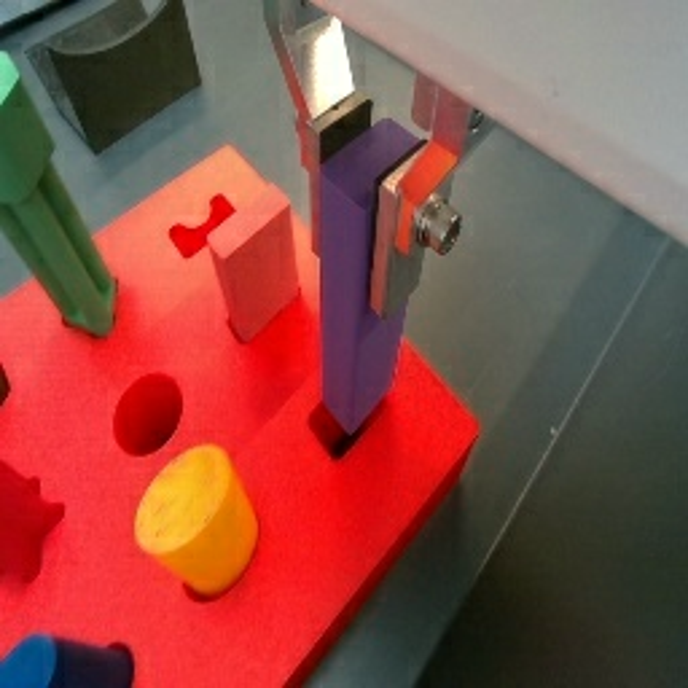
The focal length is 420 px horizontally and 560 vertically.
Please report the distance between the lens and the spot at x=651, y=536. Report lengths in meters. 0.140 meters
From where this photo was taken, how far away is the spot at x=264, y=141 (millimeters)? 386 millimeters
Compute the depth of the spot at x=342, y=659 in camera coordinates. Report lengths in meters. 0.209 meters
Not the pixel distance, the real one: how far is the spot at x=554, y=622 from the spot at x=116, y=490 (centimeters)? 19.2 centimeters
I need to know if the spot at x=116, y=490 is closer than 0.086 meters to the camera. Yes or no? no
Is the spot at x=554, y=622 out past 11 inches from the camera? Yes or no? no
